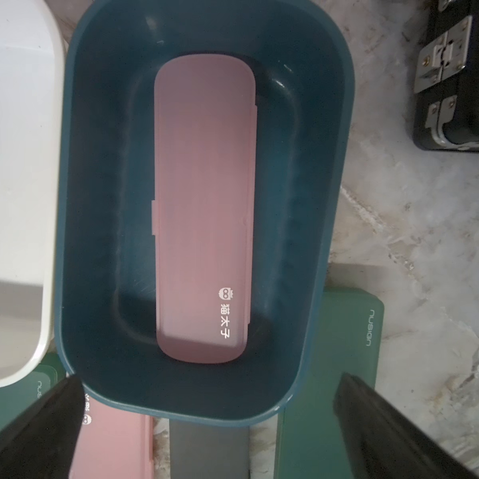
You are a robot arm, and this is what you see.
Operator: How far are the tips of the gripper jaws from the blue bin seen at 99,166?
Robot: About 0.160 metres straight-line.
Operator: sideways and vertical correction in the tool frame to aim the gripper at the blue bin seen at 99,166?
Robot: The gripper should go 0.081 metres to the left and 0.045 metres up.
